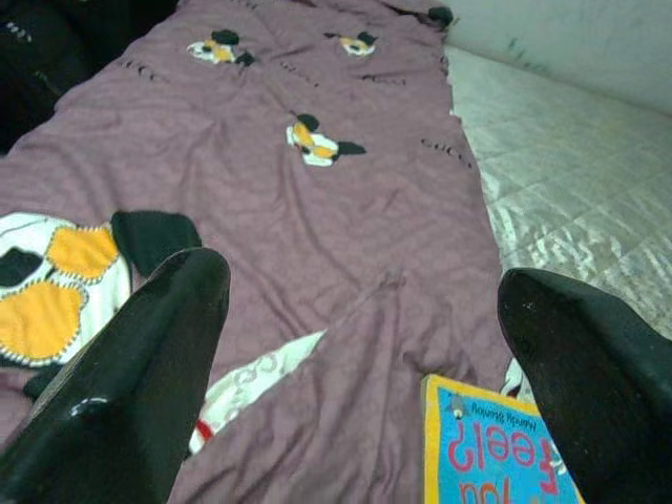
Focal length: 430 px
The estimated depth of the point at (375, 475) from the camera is 30 cm.
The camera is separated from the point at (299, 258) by 47 cm.
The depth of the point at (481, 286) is 50 cm.
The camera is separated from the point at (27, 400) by 30 cm.
